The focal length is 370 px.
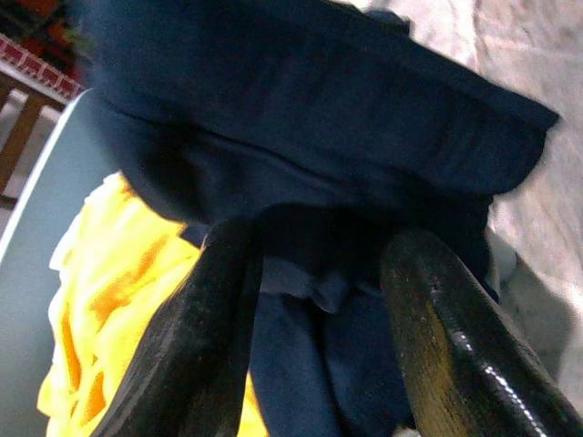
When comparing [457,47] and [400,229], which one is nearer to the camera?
[400,229]

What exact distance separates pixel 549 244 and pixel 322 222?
67.9 centimetres

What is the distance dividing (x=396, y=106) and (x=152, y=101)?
61mm

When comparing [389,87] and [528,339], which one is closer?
[389,87]

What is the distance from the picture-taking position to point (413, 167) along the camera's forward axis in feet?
0.343

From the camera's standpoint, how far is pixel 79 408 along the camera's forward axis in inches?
8.59

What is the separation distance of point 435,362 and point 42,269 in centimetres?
37.8

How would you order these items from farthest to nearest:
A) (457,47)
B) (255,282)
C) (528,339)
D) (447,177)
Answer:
1. (457,47)
2. (528,339)
3. (447,177)
4. (255,282)

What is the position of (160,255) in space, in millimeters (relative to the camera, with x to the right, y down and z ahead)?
(-84, 22, 237)

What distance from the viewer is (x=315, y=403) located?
0.132 meters

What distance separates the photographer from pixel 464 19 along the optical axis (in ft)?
3.045

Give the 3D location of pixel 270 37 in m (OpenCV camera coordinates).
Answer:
(-0.005, -0.041, 0.081)

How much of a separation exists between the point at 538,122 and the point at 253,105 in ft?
0.259

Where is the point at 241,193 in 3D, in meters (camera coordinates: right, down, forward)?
(-0.015, -0.008, 0.114)

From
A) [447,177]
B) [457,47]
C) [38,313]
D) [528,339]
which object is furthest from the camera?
[457,47]

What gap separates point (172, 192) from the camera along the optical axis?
11.1 cm

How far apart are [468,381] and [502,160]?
0.072 meters

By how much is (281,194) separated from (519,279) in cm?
67.3

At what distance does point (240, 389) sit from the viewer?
0.070 m

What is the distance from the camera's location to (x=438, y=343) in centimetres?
6.4

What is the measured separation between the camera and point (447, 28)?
94.8 cm

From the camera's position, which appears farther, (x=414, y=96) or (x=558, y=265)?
(x=558, y=265)

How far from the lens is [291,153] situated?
0.103 meters
